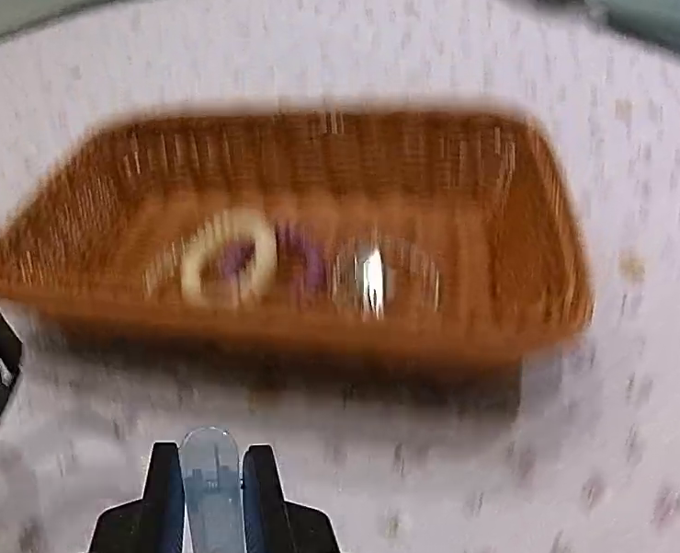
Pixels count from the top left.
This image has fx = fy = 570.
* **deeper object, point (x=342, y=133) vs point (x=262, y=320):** Point (x=342, y=133)
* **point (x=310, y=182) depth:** 36 cm
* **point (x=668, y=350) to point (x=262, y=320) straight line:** 21 cm
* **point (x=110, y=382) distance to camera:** 26 cm
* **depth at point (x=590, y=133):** 45 cm
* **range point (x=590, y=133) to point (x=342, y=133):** 25 cm
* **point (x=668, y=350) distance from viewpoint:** 26 cm
